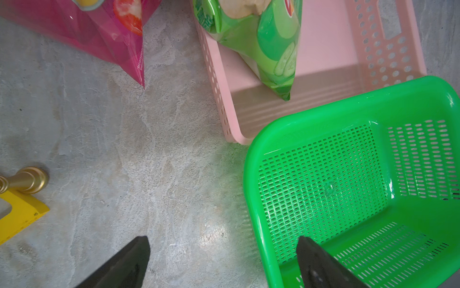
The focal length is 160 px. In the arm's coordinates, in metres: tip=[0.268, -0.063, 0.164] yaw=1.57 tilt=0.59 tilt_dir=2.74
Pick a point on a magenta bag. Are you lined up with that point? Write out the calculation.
Magenta bag: at (99, 26)
Where the gripper would land: (199, 192)
Gap right in the image ≈ -0.097 m
Gap up in the image ≈ 0.156 m
Image right, in the arm's axes = (cos(yaw), sin(yaw)) = (cos(1.57), sin(1.57)) = (0.001, 1.000)
Image up, in the arm's axes = (-sin(yaw), cos(yaw)) = (-1.000, 0.001)
Move = gap right × image right + gap up × image up = -0.097 × (0.001, 1.000) + 0.156 × (-1.000, 0.001) = (-0.156, -0.097) m
Target = tip + move = (0.268, -0.063) + (-0.156, -0.097) = (0.112, -0.160) m
Length of the move = √((-0.156)² + (-0.097)²) = 0.184 m
Lined up (within 0.02 m)? 0.184 ≥ 0.02, so no
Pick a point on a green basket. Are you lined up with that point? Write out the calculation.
Green basket: at (352, 175)
Where the gripper would land: (199, 192)
Gap right in the image ≈ 0.287 m
Gap up in the image ≈ 0.017 m
Image right, in the arm's axes = (cos(yaw), sin(yaw)) = (cos(1.57), sin(1.57)) = (0.001, 1.000)
Image up, in the arm's axes = (-sin(yaw), cos(yaw)) = (-1.000, 0.001)
Move = gap right × image right + gap up × image up = 0.287 × (0.001, 1.000) + 0.017 × (-1.000, 0.001) = (-0.017, 0.287) m
Target = tip + move = (0.268, -0.063) + (-0.017, 0.287) = (0.251, 0.224) m
Length of the move = √((-0.017)² + 0.287²) = 0.288 m
Lined up (within 0.02 m)? 0.288 ≥ 0.02, so no
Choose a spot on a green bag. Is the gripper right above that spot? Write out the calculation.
Green bag: at (256, 27)
Where the gripper would land: (199, 192)
Gap right in the image ≈ 0.035 m
Gap up in the image ≈ 0.151 m
Image right, in the arm's axes = (cos(yaw), sin(yaw)) = (cos(1.57), sin(1.57)) = (0.001, 1.000)
Image up, in the arm's axes = (-sin(yaw), cos(yaw)) = (-1.000, 0.001)
Move = gap right × image right + gap up × image up = 0.035 × (0.001, 1.000) + 0.151 × (-1.000, 0.001) = (-0.151, 0.035) m
Target = tip + move = (0.268, -0.063) + (-0.151, 0.035) = (0.117, -0.028) m
Length of the move = √((-0.151)² + 0.035²) = 0.155 m
Lined up (within 0.02 m)? 0.155 ≥ 0.02, so no
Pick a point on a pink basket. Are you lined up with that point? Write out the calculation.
Pink basket: at (350, 62)
Where the gripper would land: (199, 192)
Gap right in the image ≈ 0.297 m
Gap up in the image ≈ 0.227 m
Image right, in the arm's axes = (cos(yaw), sin(yaw)) = (cos(1.57), sin(1.57)) = (0.001, 1.000)
Image up, in the arm's axes = (-sin(yaw), cos(yaw)) = (-1.000, 0.001)
Move = gap right × image right + gap up × image up = 0.297 × (0.001, 1.000) + 0.227 × (-1.000, 0.001) = (-0.227, 0.297) m
Target = tip + move = (0.268, -0.063) + (-0.227, 0.297) = (0.041, 0.234) m
Length of the move = √((-0.227)² + 0.297²) = 0.374 m
Lined up (within 0.02 m)? 0.374 ≥ 0.02, so no
